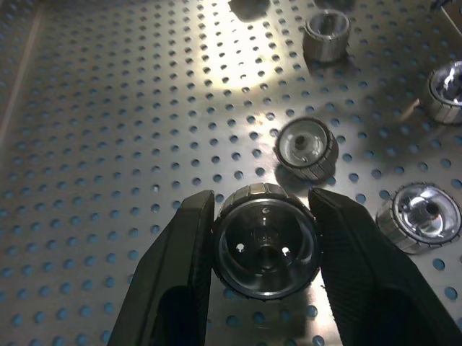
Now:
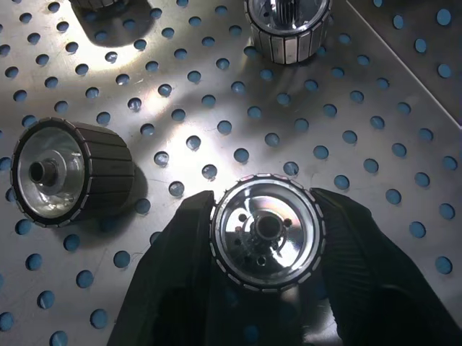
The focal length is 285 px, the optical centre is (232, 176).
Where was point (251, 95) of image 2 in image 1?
[413, 136]
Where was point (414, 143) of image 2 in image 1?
out of view
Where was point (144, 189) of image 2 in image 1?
[334, 172]
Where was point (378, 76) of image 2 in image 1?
out of view
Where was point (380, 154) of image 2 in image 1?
out of view
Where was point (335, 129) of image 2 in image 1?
out of view
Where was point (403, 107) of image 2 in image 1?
out of view
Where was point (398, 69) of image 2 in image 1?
out of view
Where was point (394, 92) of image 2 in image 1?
out of view
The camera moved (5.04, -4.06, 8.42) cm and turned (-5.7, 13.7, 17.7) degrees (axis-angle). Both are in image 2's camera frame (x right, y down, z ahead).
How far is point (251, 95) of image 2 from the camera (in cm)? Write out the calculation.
Match in image 1: (413, 136)
Lens distortion: small
With the camera's turn undone = (413, 136) rotated by (5.7, -13.7, -17.7) degrees = (310, 73)
Disparity in x = 310 − 251 = 59 px
Pixels from centre = 310 − 232 = 78 px
Depth = (focal length × move right − pixels from centre × move ahead) ÷ disparity = (285 × 5.04 − 78 × 8.42) ÷ 59 = (1436.4 − 656.76) ÷ 59 = 779.64 ÷ 59 = 13.2 cm
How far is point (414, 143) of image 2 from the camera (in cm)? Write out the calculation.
Match in image 1: out of view, so can't triangulate
Depth ≈ 11.4 cm
